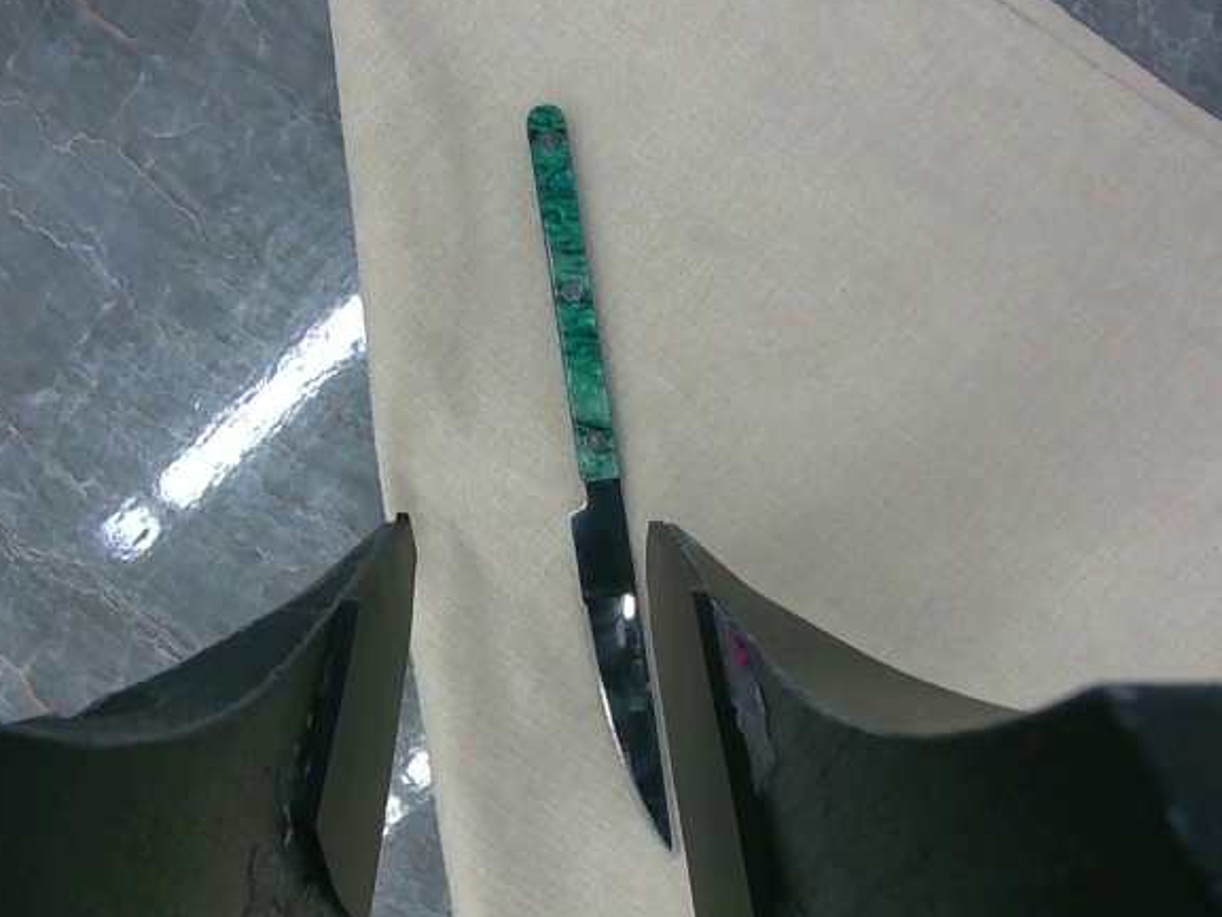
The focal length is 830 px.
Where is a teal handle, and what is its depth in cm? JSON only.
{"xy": [547, 130], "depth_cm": 25.5}
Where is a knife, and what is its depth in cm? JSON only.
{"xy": [602, 549], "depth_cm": 25.8}
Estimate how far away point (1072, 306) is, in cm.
25.4
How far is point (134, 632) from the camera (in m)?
0.27
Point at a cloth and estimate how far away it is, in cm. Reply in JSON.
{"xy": [905, 225], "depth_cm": 25.6}
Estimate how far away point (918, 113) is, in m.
0.26
